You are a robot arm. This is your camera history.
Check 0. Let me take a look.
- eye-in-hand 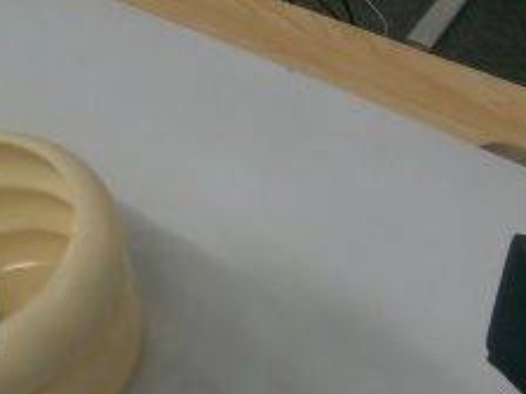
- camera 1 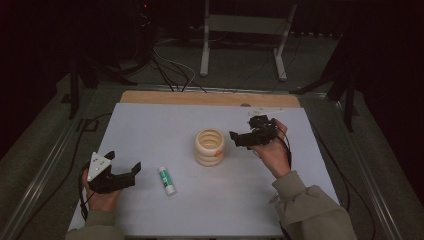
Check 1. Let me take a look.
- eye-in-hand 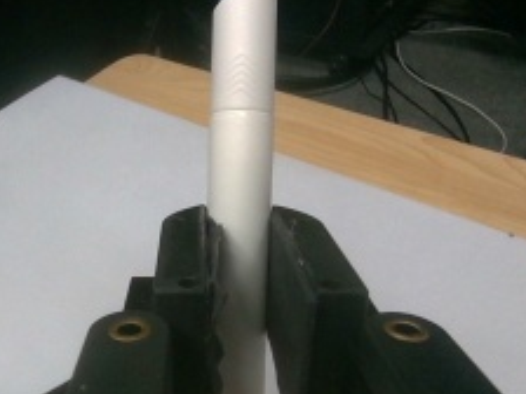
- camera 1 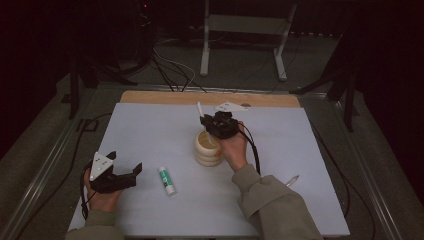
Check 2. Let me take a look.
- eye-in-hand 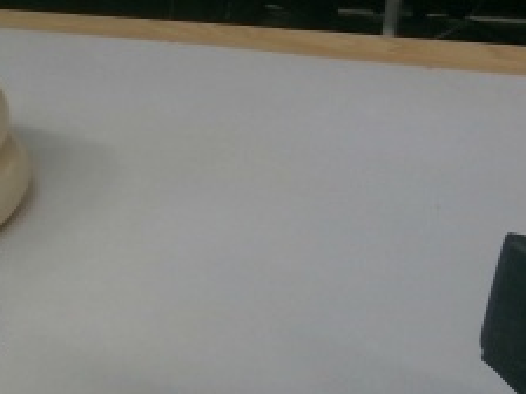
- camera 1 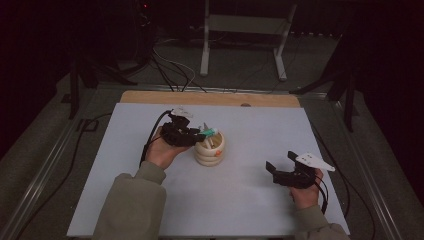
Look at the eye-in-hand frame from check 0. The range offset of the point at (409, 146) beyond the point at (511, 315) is 0.238 m.
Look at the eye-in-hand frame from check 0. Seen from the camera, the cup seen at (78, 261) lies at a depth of 0.147 m.
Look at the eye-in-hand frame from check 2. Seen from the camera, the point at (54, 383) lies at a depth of 0.173 m.
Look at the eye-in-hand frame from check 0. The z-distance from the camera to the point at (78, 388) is 0.169 m.
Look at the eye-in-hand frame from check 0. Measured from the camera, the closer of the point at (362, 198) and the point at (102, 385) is the point at (102, 385).
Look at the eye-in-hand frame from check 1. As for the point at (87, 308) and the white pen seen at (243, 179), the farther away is the point at (87, 308).
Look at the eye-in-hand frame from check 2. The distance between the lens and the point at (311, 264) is 0.221 m.
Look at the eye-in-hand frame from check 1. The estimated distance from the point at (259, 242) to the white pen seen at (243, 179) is 0.012 m.
